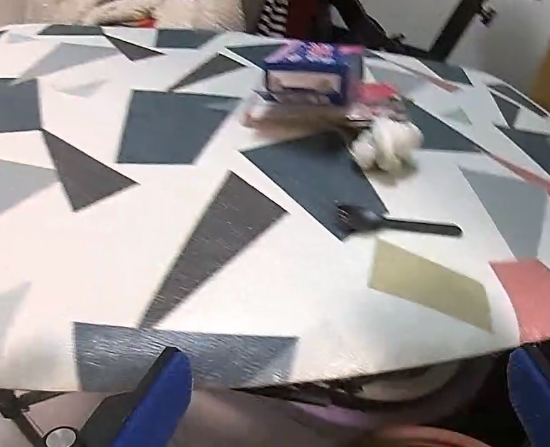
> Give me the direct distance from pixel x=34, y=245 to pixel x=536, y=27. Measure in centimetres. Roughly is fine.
144 centimetres
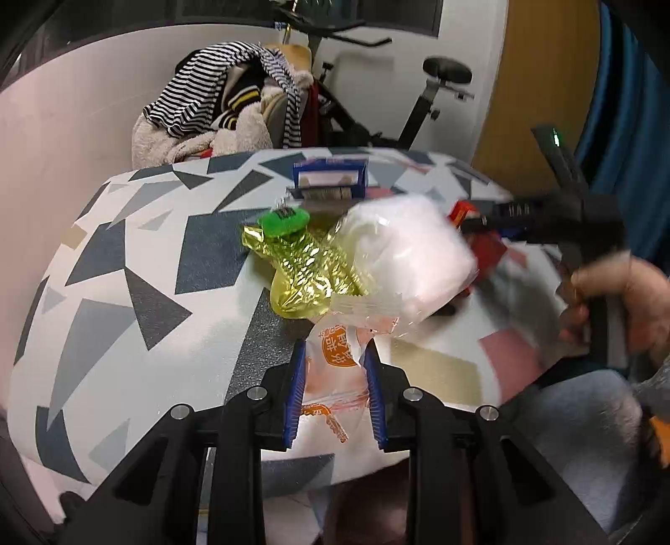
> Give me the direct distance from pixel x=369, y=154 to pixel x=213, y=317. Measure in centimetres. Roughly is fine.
50 centimetres
